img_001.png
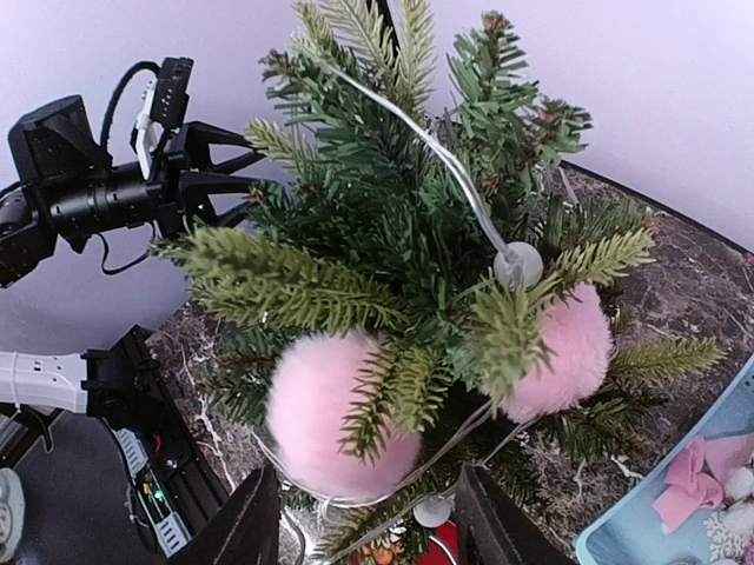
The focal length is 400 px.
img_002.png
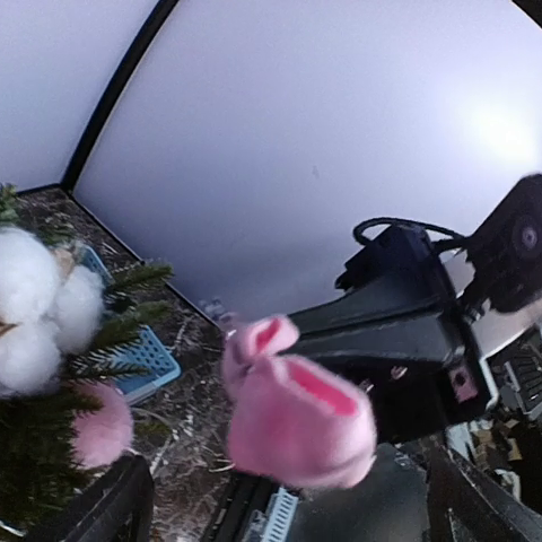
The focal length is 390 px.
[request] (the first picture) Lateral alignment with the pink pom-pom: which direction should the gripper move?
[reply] right
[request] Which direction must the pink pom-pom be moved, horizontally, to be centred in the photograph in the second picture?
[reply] right
